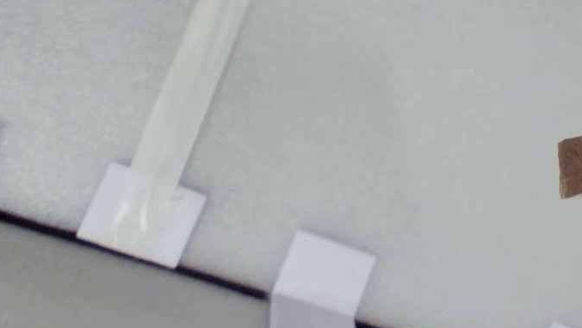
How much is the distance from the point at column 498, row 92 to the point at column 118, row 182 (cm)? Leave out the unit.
31.8
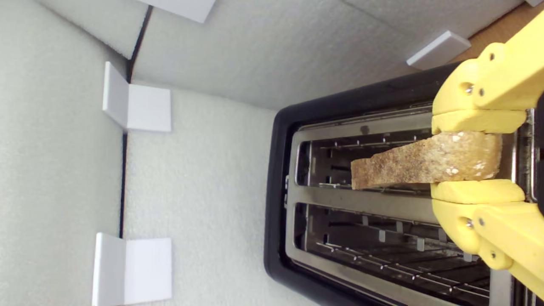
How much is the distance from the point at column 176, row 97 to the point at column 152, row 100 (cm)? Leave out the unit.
3.5
